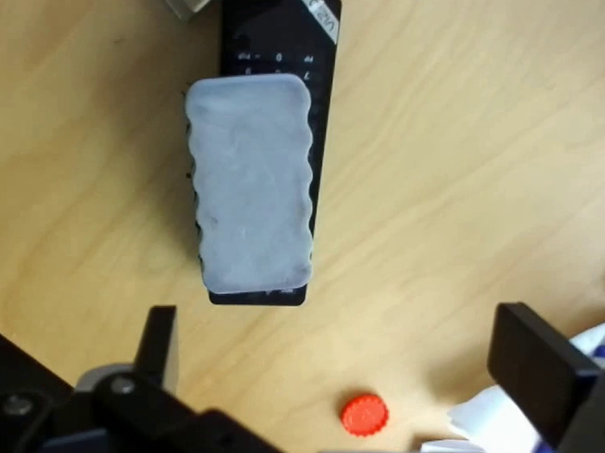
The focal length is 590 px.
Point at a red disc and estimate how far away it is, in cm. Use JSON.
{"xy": [364, 414], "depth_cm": 39.0}
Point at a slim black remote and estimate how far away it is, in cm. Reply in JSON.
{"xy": [278, 25], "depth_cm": 25.7}
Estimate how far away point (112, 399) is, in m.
0.111
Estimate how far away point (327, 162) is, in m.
0.319
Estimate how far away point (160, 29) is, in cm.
28.6
